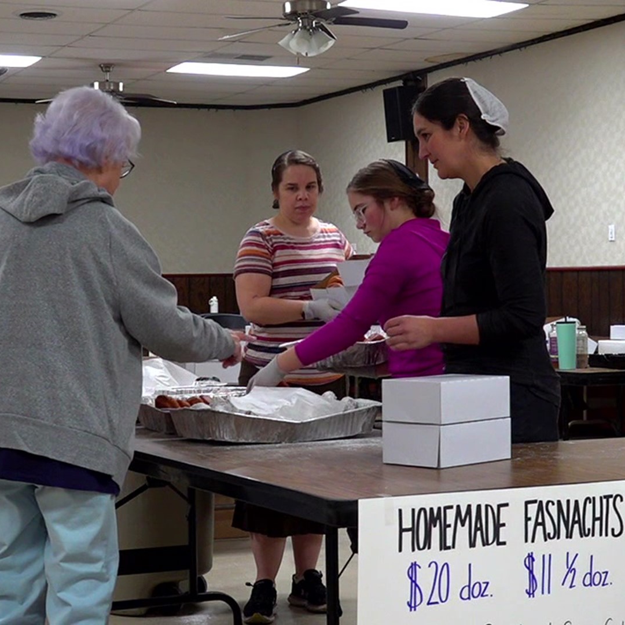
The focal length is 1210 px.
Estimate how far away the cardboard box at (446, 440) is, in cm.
219.9
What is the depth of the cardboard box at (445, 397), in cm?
218.0
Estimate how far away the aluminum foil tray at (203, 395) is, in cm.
276.6
